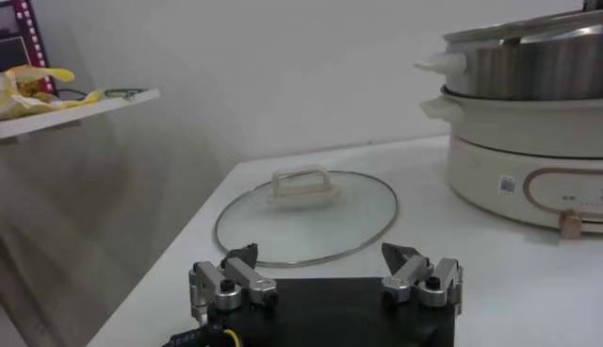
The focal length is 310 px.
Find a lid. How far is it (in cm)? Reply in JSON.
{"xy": [315, 215], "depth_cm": 47.1}
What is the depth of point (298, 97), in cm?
73.0
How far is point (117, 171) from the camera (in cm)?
85.3
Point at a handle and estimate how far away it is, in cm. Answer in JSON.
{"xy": [447, 64], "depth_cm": 37.4}
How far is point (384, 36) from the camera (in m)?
0.662
